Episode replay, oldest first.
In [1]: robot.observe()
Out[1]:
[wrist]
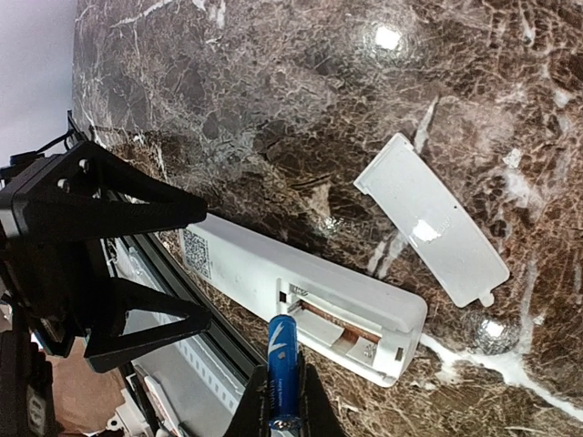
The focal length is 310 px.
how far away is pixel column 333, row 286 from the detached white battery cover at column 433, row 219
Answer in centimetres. Around 4.4 cm.
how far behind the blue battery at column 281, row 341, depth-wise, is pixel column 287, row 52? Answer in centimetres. Around 2.4 cm.
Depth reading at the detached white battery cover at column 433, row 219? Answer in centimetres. Around 9.8 cm.
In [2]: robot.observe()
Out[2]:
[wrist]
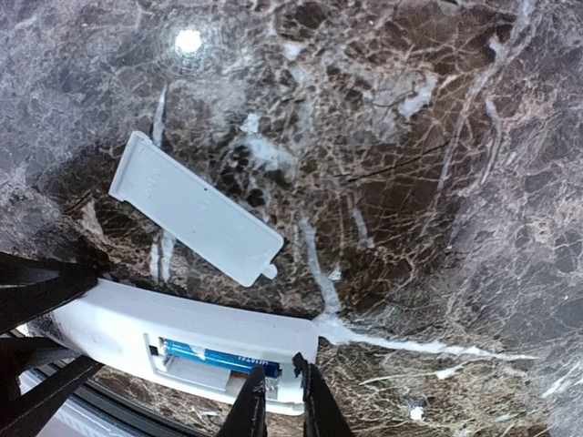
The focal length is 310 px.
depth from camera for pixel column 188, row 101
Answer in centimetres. Around 8.9 cm.
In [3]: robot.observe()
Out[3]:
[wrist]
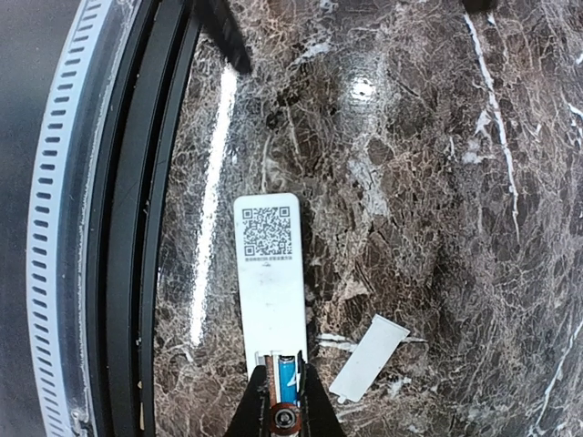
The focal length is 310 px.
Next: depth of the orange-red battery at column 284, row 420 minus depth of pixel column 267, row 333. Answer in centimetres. Around -9.1 cm.
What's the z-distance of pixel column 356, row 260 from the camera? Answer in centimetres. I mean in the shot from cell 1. Around 12.7 cm.
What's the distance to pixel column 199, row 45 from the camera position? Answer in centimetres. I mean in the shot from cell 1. Around 16.3 cm.
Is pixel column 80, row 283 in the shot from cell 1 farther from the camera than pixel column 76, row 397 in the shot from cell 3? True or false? False.
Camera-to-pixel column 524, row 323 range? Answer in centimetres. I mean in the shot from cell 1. Around 8.1 cm.
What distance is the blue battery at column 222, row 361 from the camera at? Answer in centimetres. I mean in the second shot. Around 9.9 cm.
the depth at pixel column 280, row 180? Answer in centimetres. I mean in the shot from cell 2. Around 9.3 cm.
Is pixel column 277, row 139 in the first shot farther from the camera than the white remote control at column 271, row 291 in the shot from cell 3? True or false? False.
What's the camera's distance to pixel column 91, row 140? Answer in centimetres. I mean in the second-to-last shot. Around 9.9 cm.
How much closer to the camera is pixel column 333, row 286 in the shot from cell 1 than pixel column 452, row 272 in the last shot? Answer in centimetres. 6.5 cm.
